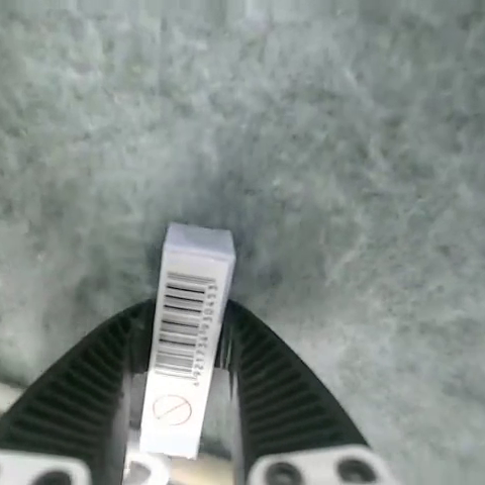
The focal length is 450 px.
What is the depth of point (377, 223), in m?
0.11
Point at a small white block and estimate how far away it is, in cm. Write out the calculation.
Pixel: (196, 271)
Edge pixels: (152, 336), (216, 345)
Apparent size = √((216 − 152)² + (345 − 336)²) = 65 px
Real size ≈ 1.6 cm
Depth = focal length × real size ÷ apparent size = 450 × 1.6 ÷ 65 = 11.1 cm
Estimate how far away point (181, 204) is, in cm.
11.1
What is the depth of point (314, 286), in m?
0.12
